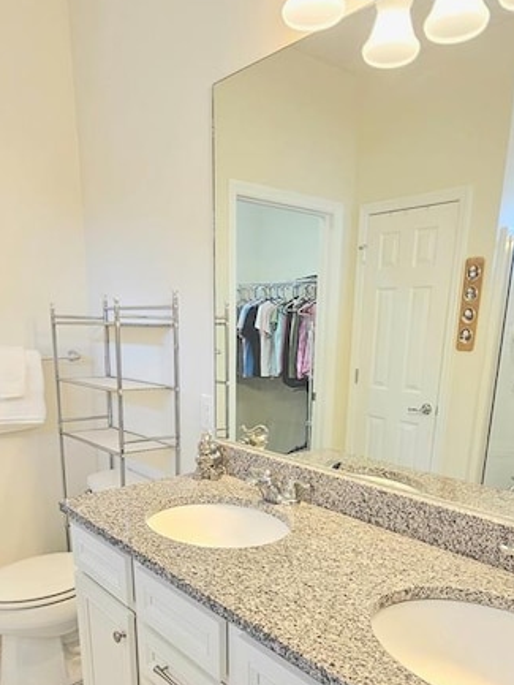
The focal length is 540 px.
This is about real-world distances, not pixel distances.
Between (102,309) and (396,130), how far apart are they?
1511 millimetres

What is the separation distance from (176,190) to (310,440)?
1007 millimetres

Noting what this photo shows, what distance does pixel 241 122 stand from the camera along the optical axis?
5.91 ft

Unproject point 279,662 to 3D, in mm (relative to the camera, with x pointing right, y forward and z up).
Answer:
(38, 812, -535)

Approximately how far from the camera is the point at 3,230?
2397 mm

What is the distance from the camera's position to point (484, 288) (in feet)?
3.92

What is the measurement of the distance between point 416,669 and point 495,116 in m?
1.10

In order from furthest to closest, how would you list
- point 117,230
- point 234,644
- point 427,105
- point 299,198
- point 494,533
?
1. point 117,230
2. point 299,198
3. point 427,105
4. point 494,533
5. point 234,644

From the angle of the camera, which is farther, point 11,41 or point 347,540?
point 11,41

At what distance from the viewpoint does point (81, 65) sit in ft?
8.27

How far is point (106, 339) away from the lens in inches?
99.6

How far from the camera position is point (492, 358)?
3.88 ft

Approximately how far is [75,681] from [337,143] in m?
2.08

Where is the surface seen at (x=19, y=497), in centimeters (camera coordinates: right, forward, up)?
(-110, 239, -72)

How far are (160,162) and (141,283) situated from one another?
42 cm

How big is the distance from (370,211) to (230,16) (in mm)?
775

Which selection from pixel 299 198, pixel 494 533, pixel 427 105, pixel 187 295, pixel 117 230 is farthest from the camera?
pixel 117 230

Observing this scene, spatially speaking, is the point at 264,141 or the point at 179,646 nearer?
the point at 179,646

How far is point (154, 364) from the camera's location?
2.14 m

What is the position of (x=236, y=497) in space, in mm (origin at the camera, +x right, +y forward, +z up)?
(-61, 1534, -463)

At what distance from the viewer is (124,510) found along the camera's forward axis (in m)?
1.39

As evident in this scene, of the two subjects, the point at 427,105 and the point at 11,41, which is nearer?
the point at 427,105

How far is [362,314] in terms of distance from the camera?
4.68 feet
